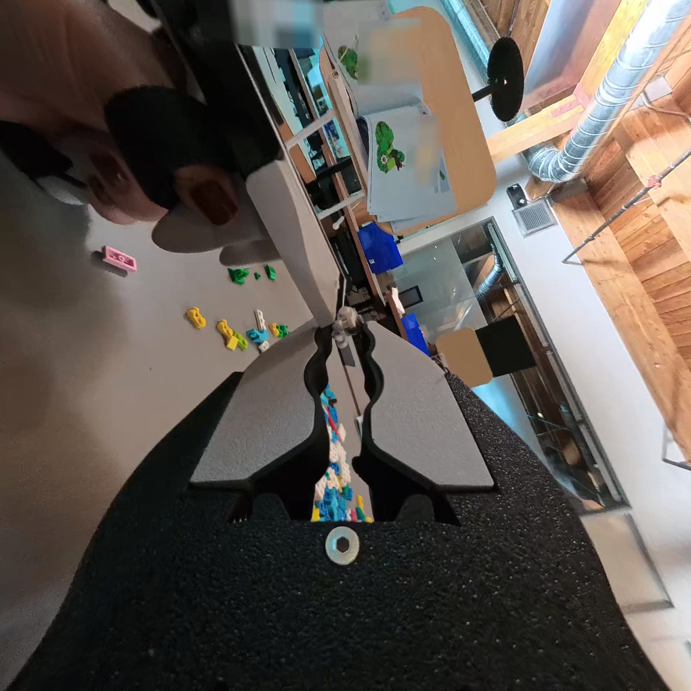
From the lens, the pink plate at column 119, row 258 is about 0.15 m away.
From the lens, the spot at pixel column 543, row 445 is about 3.50 m away.
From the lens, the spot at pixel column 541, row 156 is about 2.87 m away.
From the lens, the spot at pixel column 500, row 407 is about 3.68 m away.
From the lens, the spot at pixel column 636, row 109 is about 2.39 m away.
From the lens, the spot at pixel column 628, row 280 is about 3.29 m away.
